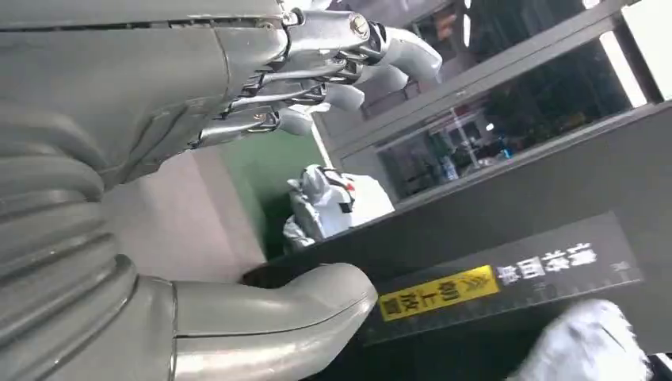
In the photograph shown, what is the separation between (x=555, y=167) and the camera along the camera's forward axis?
244 mm

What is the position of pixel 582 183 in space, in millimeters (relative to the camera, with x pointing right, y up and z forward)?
(174, 7, 239)

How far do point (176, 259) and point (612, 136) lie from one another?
34.0 centimetres

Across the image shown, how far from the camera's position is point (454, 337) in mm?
283

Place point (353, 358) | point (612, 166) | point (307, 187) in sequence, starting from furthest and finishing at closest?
point (307, 187), point (353, 358), point (612, 166)

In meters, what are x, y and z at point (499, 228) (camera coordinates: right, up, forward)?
(0.126, -0.027, 0.262)

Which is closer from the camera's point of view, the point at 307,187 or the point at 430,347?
the point at 430,347

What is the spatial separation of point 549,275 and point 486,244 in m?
0.049

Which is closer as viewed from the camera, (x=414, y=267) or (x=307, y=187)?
(x=414, y=267)

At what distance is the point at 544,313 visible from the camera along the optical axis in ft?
0.844

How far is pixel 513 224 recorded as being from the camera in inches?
10.15

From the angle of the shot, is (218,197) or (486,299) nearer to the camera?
(486,299)

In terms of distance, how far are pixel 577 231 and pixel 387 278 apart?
0.146m

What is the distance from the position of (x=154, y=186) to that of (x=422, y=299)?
9.84 inches

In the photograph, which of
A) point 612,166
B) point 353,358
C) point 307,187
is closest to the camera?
point 612,166

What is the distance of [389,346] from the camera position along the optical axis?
30.5 cm

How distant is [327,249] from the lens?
319 millimetres

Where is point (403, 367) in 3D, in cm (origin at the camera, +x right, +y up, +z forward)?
(6.1, -15.4, 30.2)

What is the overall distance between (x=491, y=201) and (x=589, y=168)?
67 millimetres

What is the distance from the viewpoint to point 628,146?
22.8 centimetres

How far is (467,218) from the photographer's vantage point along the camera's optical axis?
26.9cm

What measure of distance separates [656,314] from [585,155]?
0.118m

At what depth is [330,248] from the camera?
0.318 m
